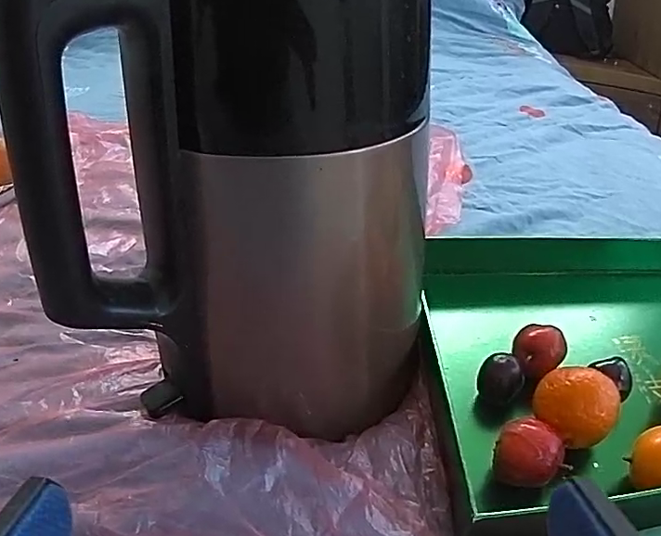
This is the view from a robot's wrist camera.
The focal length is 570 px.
Let me know the depth of the point at column 385, row 236. I need it in inches. Answer in JSON.
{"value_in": 9.7}
Hey, which is nearer the camera, the point at column 566, row 251 or the point at column 343, row 312? Answer in JSON.
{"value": "point at column 343, row 312"}
how far the point at column 343, row 312 from the green tray seen at column 511, row 286
I need it in inches. Answer in JSON.
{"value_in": 7.4}
Compute the depth of the green tray seen at column 511, row 286 in camera coordinates. I need it in inches. Answer in JSON.
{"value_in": 15.6}
In this picture, how far from the camera is the point at column 641, row 451? I need it in inches. Answer in JSON.
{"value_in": 9.5}
